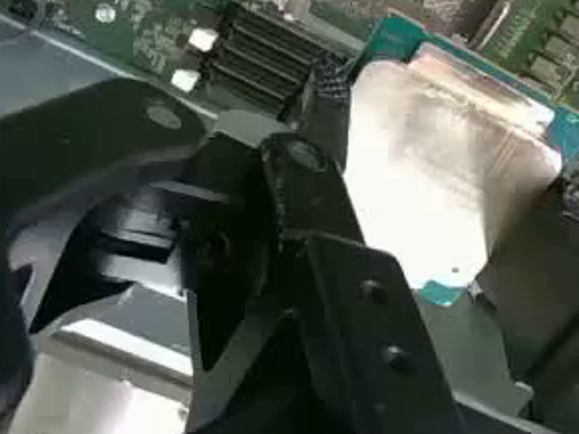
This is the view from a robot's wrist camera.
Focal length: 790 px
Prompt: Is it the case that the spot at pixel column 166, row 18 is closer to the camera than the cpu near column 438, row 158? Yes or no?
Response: no

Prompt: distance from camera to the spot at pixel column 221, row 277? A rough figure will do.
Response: 11 centimetres

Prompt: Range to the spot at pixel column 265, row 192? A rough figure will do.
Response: 10 centimetres

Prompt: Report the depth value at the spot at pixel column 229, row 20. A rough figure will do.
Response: 32 centimetres

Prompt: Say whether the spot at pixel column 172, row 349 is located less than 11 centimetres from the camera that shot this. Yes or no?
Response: no

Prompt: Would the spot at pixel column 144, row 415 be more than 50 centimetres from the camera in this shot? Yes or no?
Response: no

